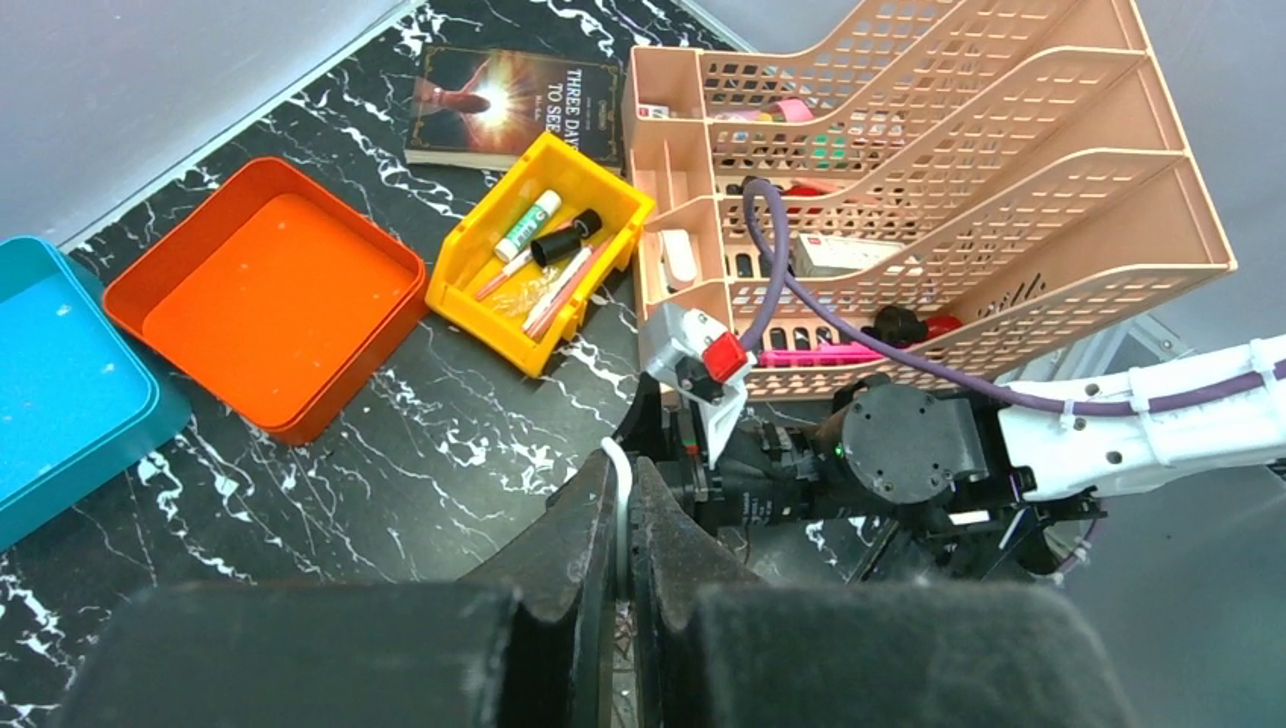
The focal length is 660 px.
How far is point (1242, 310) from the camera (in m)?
0.649
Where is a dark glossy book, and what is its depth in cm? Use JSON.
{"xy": [493, 97], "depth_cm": 66.5}
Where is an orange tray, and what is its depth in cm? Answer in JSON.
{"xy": [270, 296], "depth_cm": 57.5}
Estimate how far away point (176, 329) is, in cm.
55.3
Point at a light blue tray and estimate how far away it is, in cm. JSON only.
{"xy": [91, 410], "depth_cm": 52.4}
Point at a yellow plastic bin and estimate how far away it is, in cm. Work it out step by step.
Location: (551, 167)
Endpoints: (472, 334), (603, 169)
Apparent size = √((603 - 472)² + (334 - 169)²) = 211 px
True size ≈ 18.5 cm
Distance from the camera = focal length · true size / apparent size = 660 · 18.5 / 211 = 57.9 cm
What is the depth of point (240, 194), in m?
0.565
